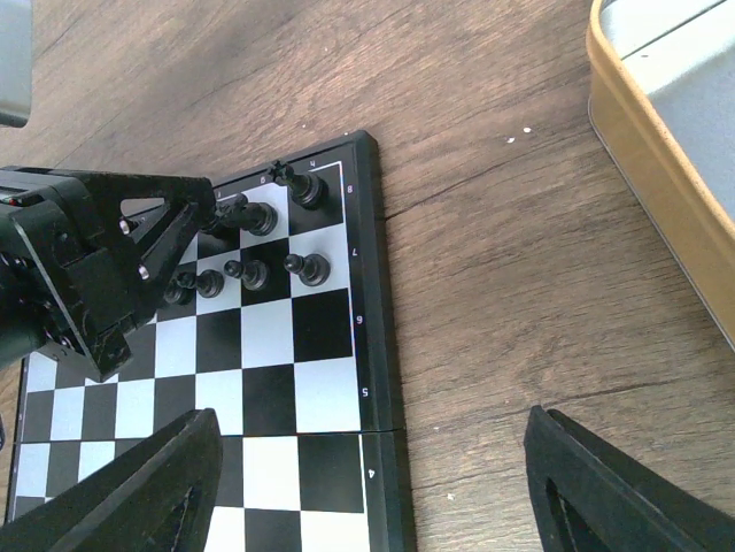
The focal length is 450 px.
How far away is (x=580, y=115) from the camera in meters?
0.192

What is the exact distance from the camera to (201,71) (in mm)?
311

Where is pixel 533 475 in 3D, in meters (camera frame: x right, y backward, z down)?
(0.035, -0.093, 0.042)

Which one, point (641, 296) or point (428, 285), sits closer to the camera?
point (641, 296)

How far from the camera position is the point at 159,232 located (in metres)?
0.219

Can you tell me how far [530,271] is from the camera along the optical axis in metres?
0.189

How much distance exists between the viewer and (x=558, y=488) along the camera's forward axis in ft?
0.264

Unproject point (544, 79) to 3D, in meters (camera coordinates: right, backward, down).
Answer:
(0.081, -0.201, -0.089)

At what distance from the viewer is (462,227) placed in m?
0.206

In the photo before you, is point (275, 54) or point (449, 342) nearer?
point (449, 342)

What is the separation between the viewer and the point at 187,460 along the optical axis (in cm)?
7.9

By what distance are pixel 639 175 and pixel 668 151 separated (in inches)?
1.54

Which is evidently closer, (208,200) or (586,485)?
(586,485)

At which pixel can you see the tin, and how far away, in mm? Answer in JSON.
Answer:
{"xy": [643, 150], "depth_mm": 143}

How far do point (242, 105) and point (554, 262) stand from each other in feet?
0.701

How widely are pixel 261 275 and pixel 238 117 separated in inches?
4.77

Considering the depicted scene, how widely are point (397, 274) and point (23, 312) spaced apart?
14.8cm

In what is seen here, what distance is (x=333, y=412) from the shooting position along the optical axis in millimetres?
199
